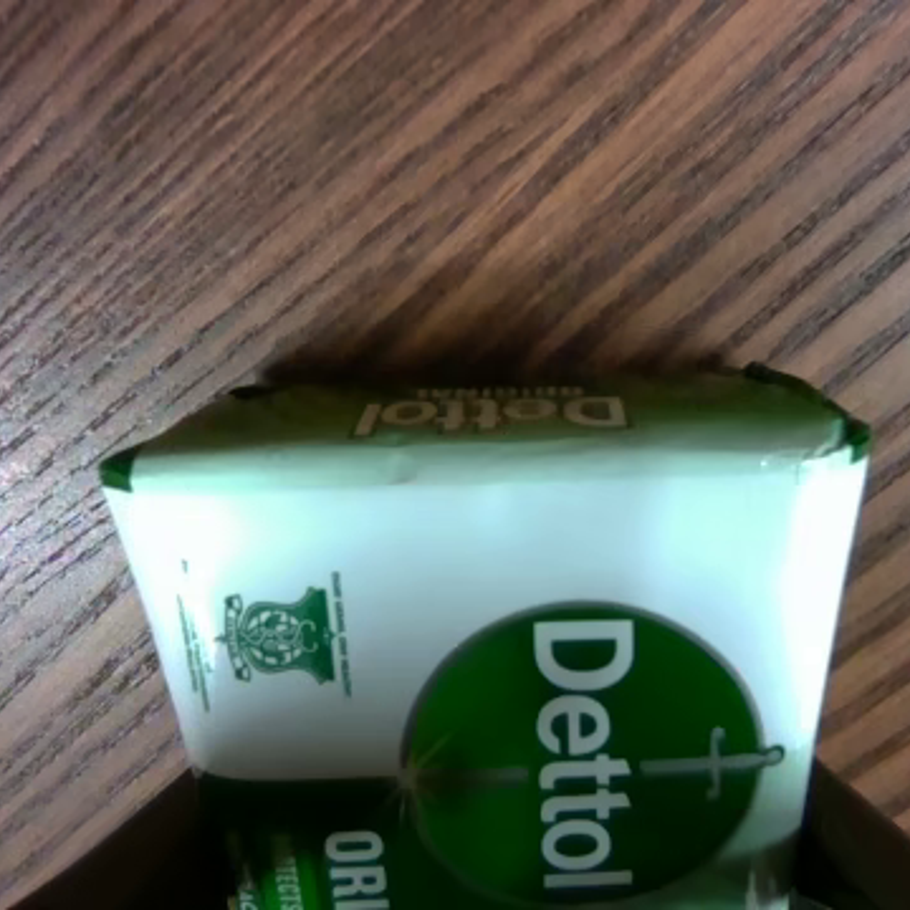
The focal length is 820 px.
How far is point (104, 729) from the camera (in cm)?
9.7
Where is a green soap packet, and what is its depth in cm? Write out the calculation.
Position in the image: (491, 585)
Endpoints: (156, 640), (831, 636)
Apparent size = √((831 − 156)² + (640 − 636)²) = 675 px
Physical size ≈ 5.1 cm
Distance = focal length × physical size ÷ apparent size = 820 × 5.1 ÷ 675 = 6.2 cm
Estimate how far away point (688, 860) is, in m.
0.067
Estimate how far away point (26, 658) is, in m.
0.094
